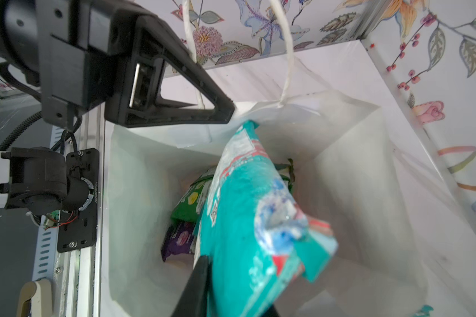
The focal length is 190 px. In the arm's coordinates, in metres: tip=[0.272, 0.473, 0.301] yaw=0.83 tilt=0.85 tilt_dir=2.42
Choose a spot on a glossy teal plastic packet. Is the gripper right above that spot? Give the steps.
Glossy teal plastic packet: at (264, 244)
Where the gripper would land: (221, 265)
Gap right in the image ~ 0.015 m
Gap up in the image ~ 0.010 m
Image right, in the arm's axes = (cos(yaw), sin(yaw)) = (cos(0.83), sin(0.83)) = (0.675, 0.738)
Image up, in the arm's axes = (-sin(yaw), cos(yaw)) = (-0.738, 0.675)
Move = gap right * image right + gap up * image up = 0.015 * (0.675, 0.738) + 0.010 * (-0.738, 0.675) = (0.003, 0.018) m
Target = tip + move = (0.272, 0.473) + (0.003, 0.018) = (0.275, 0.491) m
Distance to move = sqrt(0.003**2 + 0.018**2) = 0.018 m
Lined up (within 0.02 m)? 0.018 < 0.02, so yes
